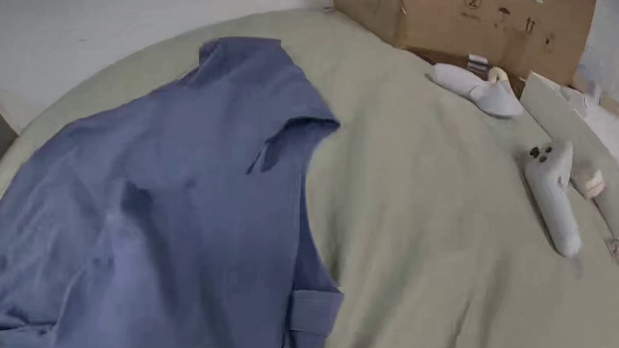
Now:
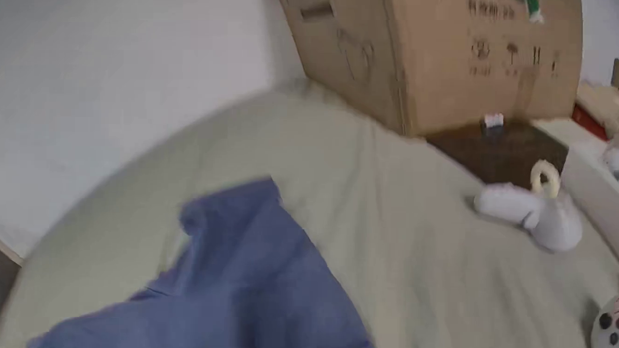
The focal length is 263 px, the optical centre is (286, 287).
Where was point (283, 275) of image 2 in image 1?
[272, 77]
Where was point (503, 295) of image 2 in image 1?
[438, 113]
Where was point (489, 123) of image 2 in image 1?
[473, 59]
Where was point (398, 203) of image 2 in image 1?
[372, 64]
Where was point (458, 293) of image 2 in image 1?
[401, 102]
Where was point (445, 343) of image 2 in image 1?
[384, 116]
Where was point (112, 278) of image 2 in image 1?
[123, 96]
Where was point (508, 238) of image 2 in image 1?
[455, 98]
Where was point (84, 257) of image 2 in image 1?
[96, 96]
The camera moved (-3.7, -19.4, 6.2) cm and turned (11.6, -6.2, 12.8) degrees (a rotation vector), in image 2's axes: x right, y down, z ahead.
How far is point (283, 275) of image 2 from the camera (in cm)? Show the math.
Match in image 1: (272, 77)
Lens distortion: too large to triangulate
Depth by eye ≈ 26.2 cm
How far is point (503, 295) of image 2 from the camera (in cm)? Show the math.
Match in image 1: (438, 113)
Lens distortion: too large to triangulate
Depth by eye ≈ 18.3 cm
